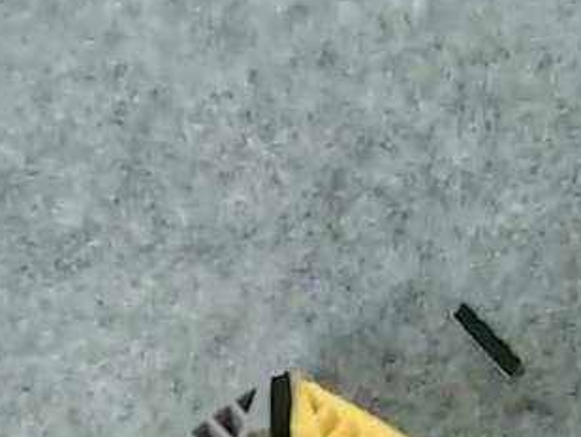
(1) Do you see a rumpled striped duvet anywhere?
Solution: Nope
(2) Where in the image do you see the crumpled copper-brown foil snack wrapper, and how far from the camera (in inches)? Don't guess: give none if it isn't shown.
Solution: none
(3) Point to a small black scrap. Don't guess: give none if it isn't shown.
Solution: (487, 339)
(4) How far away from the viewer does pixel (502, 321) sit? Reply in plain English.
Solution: It's roughly 5.1 inches from the lens.
